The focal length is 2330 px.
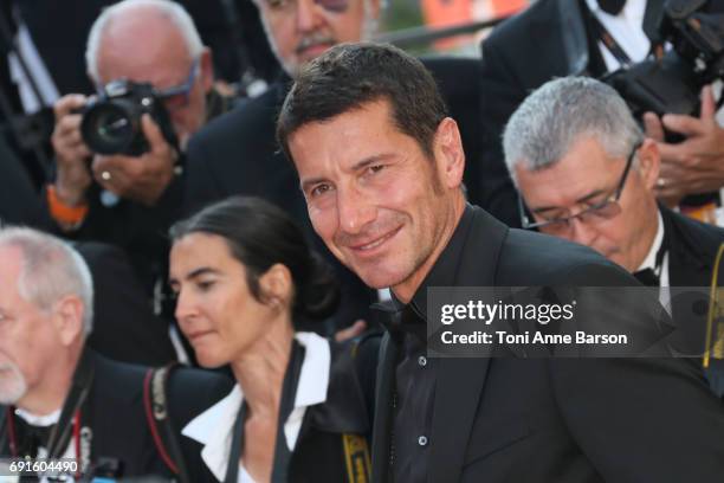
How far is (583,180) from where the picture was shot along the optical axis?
561cm

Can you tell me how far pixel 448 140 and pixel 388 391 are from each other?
0.47 metres

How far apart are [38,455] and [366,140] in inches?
122

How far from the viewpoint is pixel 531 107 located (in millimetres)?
5816

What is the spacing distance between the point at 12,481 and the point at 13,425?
74cm

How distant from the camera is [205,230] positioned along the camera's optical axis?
6.88 m

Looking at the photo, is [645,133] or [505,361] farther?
[645,133]

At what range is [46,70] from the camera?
952 centimetres

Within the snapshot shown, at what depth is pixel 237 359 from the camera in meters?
6.59

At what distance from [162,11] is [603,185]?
122 inches

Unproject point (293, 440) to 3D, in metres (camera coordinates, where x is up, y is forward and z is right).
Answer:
(-0.52, 6.09, -0.18)

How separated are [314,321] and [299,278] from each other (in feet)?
0.59

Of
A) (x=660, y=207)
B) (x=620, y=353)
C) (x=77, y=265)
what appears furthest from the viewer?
(x=77, y=265)

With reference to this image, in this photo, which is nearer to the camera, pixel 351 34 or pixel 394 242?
pixel 394 242

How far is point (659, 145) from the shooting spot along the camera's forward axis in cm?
598

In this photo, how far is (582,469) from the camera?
3453 mm

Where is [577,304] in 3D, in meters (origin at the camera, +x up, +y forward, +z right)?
(-0.10, 3.63, 0.34)

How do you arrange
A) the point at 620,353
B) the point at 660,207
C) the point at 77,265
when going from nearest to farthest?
the point at 620,353 → the point at 660,207 → the point at 77,265

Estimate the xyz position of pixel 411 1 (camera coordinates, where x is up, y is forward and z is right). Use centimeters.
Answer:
(232, 2262, 48)

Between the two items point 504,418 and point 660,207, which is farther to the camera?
point 660,207

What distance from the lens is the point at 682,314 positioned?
4.98 metres

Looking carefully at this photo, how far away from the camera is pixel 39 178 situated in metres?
9.63

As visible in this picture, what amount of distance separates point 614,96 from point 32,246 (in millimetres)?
2210
